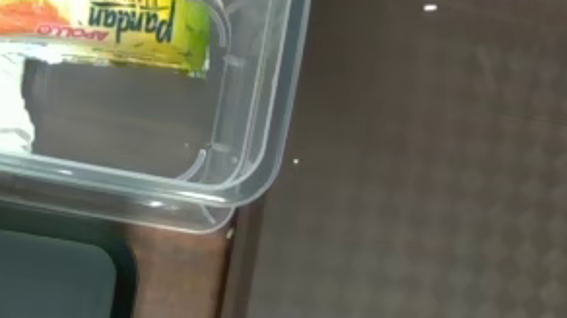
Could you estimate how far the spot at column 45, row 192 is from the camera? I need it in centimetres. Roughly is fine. That's 29 centimetres.
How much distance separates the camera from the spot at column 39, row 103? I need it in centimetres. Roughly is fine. It's roughly 30 centimetres from the lens.
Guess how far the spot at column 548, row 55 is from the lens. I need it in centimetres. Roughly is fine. Close to 38 centimetres.
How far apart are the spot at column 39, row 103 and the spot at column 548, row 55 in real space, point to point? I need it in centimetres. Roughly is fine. Best guess: 28 centimetres.
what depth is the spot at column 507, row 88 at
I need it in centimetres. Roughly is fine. Close to 37 centimetres.
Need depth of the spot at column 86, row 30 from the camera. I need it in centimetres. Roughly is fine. Close to 30 centimetres.
